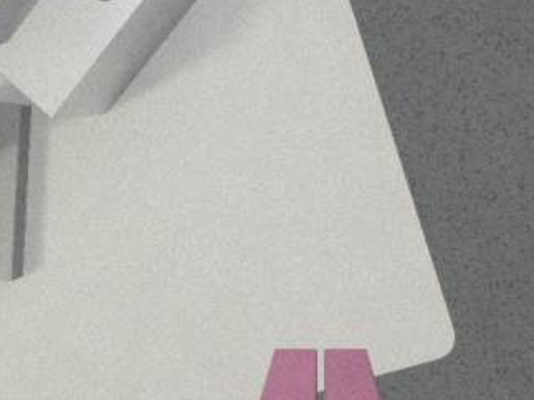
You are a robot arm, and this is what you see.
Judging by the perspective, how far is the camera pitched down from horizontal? Roughly 76 degrees
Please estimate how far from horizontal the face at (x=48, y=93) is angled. Roughly 0 degrees
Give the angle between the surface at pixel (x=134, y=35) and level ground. Roughly 90 degrees
